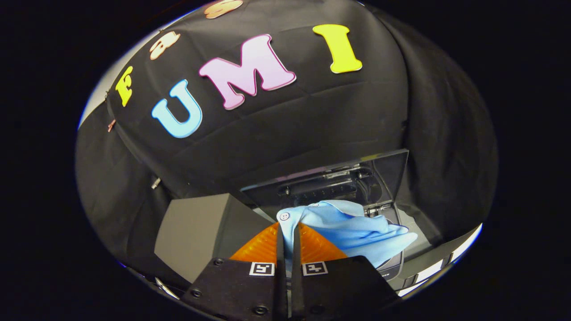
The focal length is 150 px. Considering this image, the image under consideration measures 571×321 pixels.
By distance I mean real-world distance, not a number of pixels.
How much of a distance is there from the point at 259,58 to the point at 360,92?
47.0 cm

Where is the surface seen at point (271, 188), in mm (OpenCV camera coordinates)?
(-39, 56, 317)

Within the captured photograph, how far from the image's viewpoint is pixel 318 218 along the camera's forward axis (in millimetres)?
140

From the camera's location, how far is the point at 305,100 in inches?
22.71

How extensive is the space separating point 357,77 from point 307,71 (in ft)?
0.754

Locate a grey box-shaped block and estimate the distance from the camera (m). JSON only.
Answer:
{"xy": [196, 232], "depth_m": 0.254}

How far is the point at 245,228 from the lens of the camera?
326 millimetres

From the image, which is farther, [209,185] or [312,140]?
[209,185]

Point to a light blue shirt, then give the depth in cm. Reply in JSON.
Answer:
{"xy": [352, 229], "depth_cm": 12.7}

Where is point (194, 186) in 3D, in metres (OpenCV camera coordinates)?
(-0.732, 0.175, 0.956)

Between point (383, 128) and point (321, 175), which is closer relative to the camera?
point (321, 175)

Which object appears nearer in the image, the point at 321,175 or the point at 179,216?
the point at 321,175

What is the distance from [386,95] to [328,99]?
0.325 meters

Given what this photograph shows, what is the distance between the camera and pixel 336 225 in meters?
0.132

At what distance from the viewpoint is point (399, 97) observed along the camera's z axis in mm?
522

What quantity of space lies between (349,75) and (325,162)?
1.870 feet

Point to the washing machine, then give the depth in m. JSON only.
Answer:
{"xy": [390, 215], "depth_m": 0.322}

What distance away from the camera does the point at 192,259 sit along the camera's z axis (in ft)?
0.627

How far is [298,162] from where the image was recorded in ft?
2.795

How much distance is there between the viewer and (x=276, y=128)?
2.237ft
